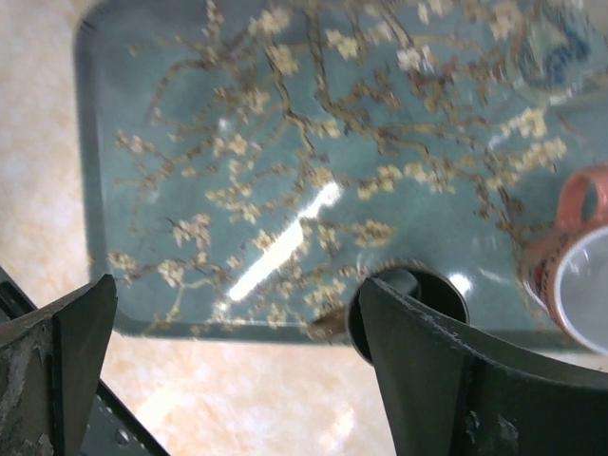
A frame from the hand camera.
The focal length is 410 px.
Query: In an image editor, if I drag the gripper horizontally until it overlaps the mug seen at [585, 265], which direction, right or left, do I drag?
(A) right
(B) left
Result: A
Query: If you stood in front of the camera, facing it, which way, right or left, would you turn your head to look straight at the mug?
(A) left
(B) right
Result: A
